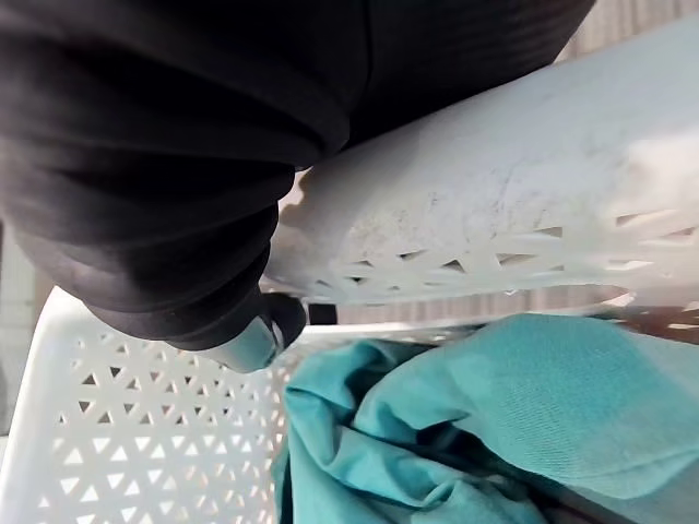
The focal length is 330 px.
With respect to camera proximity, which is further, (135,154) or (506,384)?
(506,384)

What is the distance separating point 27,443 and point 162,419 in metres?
0.048

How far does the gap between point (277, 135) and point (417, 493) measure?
12.7 cm

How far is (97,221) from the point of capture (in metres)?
0.043

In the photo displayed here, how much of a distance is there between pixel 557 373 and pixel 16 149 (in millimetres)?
110

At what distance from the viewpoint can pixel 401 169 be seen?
70 mm

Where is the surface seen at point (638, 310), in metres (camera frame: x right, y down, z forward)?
(0.084, 0.010, 0.093)

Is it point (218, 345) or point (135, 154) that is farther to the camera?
point (218, 345)

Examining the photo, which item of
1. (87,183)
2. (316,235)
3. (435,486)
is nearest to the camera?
(87,183)

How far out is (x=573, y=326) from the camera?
8.5cm

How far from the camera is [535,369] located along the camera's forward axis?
86mm

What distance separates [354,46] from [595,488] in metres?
0.112

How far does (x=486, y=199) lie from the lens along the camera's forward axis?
6.2cm

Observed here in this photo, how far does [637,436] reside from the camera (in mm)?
76

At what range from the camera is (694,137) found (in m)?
0.048

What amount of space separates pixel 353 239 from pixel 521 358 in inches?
2.21

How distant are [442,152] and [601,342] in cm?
6.3

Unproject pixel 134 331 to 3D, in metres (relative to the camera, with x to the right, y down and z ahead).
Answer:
(-0.043, 0.012, 0.069)

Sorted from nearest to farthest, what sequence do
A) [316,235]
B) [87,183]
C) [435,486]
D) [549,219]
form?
1. [87,183]
2. [549,219]
3. [316,235]
4. [435,486]

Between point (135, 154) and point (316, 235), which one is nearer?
point (135, 154)

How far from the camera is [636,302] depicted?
89 millimetres

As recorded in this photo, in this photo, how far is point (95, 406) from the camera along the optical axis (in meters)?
0.129

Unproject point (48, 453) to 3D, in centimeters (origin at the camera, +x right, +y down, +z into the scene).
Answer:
(-10.6, 6.5, 11.7)
